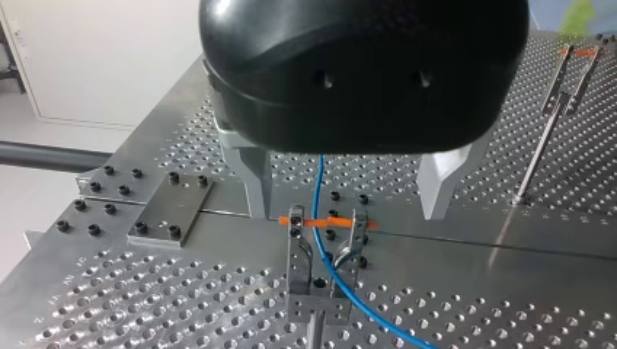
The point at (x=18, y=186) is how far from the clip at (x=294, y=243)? 167.1 cm
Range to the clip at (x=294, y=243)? 19.0 cm
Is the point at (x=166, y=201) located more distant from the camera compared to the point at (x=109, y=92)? no
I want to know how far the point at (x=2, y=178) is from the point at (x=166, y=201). 147.3 cm
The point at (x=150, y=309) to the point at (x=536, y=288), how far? 31.6 cm
